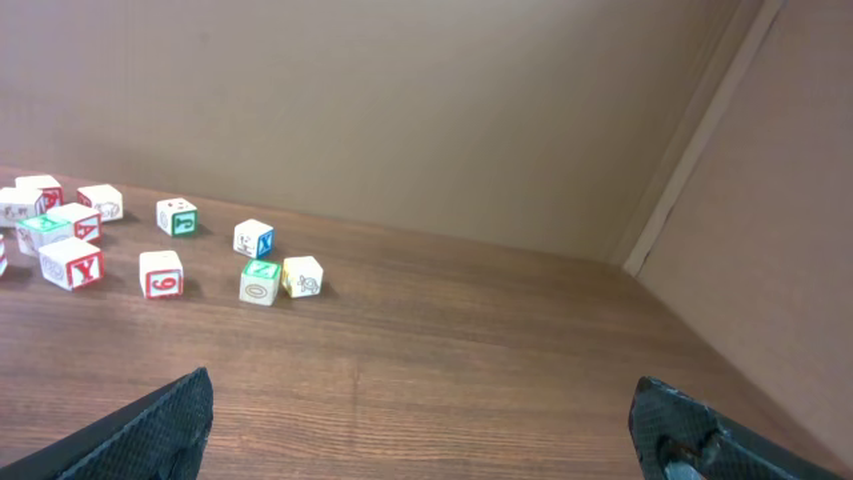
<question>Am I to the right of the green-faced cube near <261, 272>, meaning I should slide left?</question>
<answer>yes</answer>
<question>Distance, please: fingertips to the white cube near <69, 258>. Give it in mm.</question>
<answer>391 mm</answer>
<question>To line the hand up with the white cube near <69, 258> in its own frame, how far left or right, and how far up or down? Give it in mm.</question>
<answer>294 mm left; 91 mm down</answer>
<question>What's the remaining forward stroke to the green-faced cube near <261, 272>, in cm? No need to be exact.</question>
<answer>28 cm</answer>
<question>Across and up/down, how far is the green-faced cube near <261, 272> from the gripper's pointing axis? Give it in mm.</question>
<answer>152 mm left; 125 mm down</answer>
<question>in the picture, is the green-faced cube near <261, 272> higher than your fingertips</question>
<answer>yes</answer>
